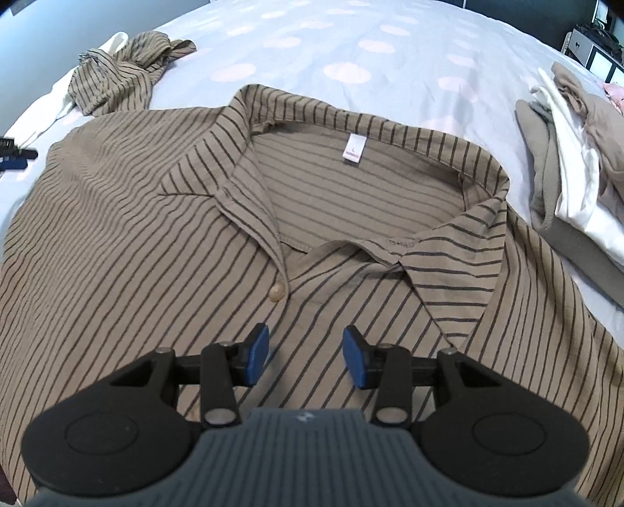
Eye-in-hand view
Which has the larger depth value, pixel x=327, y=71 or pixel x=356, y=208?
pixel x=327, y=71
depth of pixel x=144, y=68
around 40.6 centimetres
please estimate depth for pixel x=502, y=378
around 6.3 centimetres
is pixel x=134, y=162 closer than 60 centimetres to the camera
yes
